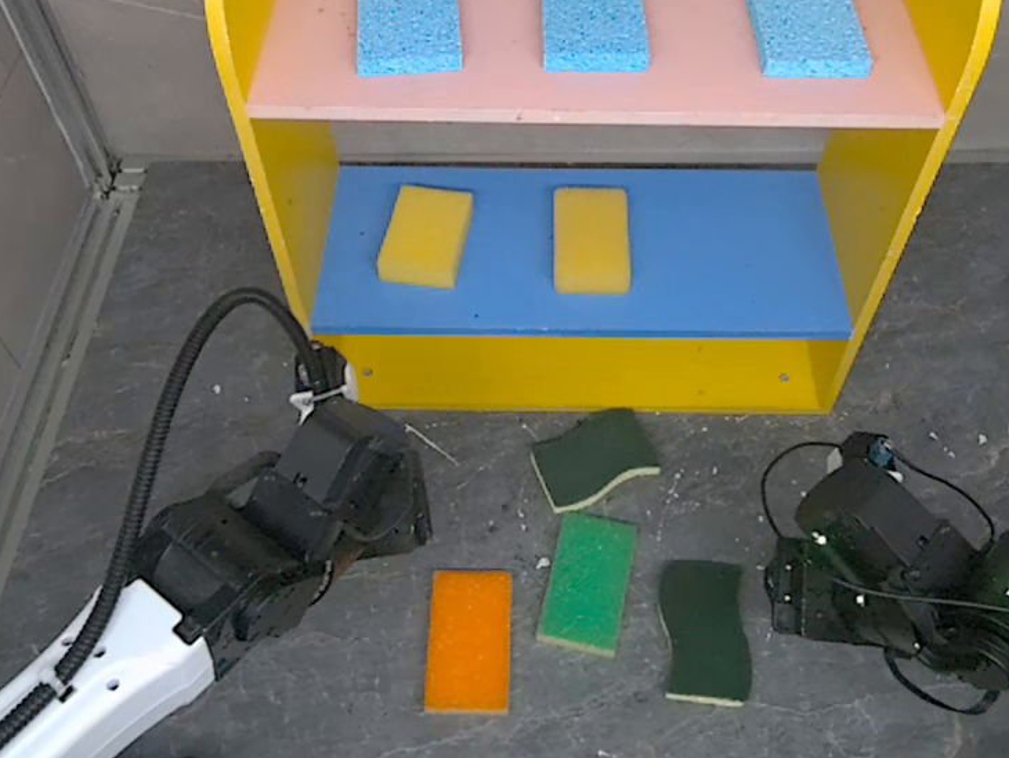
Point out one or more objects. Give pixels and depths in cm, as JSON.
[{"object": "yellow rectangular sponge", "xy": [592, 233], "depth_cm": 94.9}, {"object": "orange sponge", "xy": [469, 620], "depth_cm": 86.2}, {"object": "bright green sponge", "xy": [583, 601], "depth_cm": 87.1}]
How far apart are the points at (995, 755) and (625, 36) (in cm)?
64.7
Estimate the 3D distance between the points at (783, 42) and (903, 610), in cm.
38.7
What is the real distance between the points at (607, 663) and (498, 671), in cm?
9.3
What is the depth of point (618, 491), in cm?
95.2
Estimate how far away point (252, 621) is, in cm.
51.8
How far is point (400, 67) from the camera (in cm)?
71.5
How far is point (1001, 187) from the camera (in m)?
1.221
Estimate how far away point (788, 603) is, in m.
0.722
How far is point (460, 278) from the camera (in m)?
0.935
